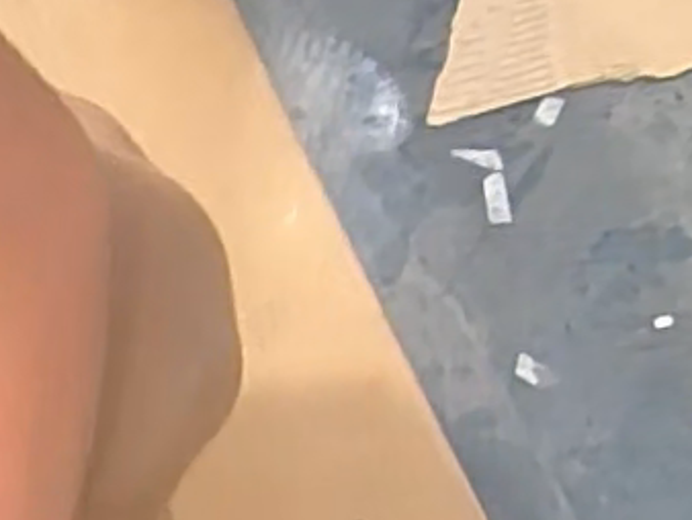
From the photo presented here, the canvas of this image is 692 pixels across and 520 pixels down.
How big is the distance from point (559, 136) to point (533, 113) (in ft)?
0.06

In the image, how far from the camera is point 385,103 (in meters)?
0.73

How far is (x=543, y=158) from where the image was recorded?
2.337ft

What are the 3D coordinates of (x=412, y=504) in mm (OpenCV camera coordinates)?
(33, 121, 635)

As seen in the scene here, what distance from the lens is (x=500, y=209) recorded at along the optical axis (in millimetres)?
705

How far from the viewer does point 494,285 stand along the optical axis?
689 mm

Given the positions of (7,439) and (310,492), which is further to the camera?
(310,492)

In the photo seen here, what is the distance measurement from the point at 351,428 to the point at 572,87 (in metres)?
0.23

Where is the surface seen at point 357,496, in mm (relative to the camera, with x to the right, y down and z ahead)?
(6, 118, 642)

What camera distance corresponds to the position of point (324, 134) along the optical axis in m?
0.72

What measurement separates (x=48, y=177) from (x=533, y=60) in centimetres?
52.9

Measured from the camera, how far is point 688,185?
0.70m

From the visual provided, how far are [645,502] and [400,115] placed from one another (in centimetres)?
25.1

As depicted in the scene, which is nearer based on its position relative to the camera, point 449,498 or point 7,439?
point 7,439

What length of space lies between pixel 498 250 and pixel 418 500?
0.15 metres

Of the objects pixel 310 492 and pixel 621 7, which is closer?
pixel 310 492

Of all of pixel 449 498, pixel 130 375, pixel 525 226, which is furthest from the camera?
pixel 525 226

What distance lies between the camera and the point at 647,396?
659 millimetres

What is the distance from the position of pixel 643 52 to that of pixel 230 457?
0.32 meters

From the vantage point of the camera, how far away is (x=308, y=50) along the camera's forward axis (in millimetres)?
741

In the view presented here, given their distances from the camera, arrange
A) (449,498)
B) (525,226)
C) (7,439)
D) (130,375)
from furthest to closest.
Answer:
(525,226)
(449,498)
(130,375)
(7,439)

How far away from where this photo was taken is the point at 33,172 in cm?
22.6

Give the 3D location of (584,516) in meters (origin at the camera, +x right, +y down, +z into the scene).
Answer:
(0.119, 0.128, 0.641)
